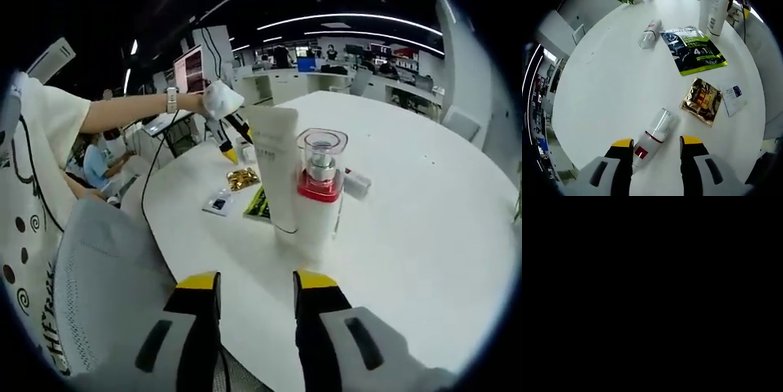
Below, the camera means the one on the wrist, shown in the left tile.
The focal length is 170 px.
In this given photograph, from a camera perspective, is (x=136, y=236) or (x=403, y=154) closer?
(x=136, y=236)

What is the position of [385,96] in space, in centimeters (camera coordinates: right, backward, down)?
(155.7, -141.5, -123.3)

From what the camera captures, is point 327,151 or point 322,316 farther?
point 327,151

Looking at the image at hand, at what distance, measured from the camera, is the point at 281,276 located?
21.1 cm

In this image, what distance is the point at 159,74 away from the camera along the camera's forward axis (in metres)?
3.36

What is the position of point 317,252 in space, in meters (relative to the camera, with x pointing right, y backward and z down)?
(0.074, -0.201, 0.070)

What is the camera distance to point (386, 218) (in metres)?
0.23

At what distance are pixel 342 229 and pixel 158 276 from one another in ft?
1.07

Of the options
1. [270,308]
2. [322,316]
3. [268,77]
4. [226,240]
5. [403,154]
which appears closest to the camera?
[322,316]

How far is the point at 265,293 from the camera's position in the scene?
19.8 cm

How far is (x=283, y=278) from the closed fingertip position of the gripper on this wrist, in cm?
9.9

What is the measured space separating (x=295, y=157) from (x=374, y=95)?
7.306 feet

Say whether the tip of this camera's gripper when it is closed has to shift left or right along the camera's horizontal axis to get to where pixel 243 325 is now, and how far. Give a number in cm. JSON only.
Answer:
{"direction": "left", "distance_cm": 3.0}

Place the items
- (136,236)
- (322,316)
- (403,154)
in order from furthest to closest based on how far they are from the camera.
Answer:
(403,154) > (136,236) > (322,316)

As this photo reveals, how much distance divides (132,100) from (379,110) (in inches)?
36.27

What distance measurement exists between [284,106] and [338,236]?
2.322 ft

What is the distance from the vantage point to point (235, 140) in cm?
53.2

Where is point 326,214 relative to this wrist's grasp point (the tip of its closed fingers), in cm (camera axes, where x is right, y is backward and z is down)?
(4.9, -1.9, -3.8)

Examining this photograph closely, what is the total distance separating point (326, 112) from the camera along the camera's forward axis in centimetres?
60.6

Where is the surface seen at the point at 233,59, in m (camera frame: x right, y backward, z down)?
(-0.625, -3.297, -3.444)

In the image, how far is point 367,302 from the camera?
15.4cm

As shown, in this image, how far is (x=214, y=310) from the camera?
0.239ft

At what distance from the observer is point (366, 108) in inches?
24.13

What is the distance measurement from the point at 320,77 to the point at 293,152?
2850mm

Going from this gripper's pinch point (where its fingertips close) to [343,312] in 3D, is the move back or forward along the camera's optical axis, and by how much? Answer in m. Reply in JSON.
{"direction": "back", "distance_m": 0.068}

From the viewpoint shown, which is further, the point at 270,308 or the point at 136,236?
the point at 136,236

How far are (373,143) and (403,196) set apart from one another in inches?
8.21
